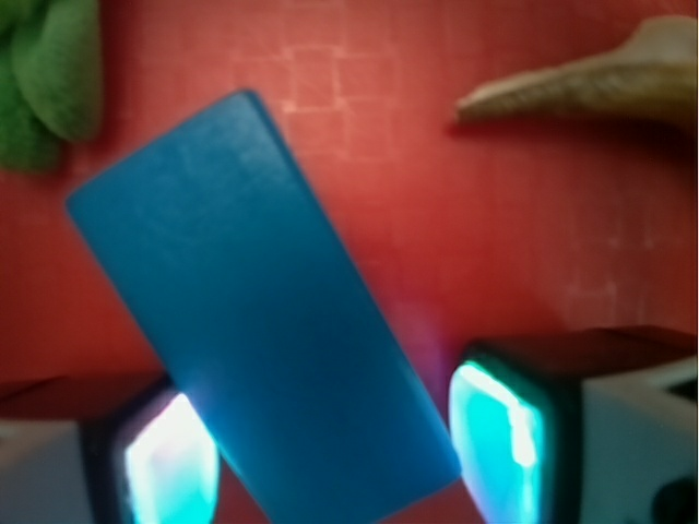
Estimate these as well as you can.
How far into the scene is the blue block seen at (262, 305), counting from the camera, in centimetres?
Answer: Around 5.2 centimetres
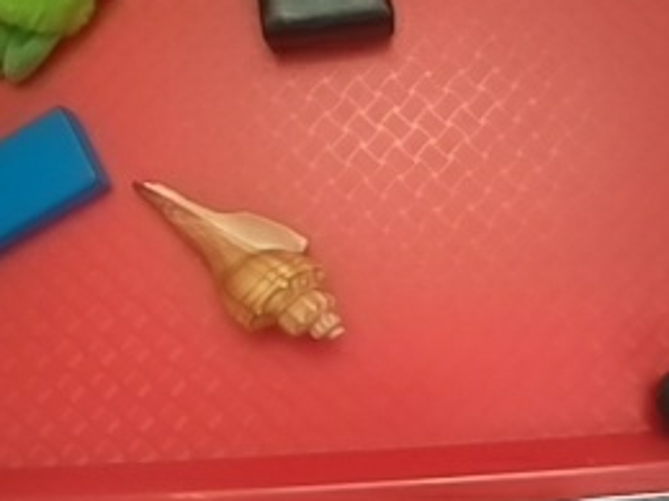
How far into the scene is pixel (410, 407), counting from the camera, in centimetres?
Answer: Around 28.0 centimetres
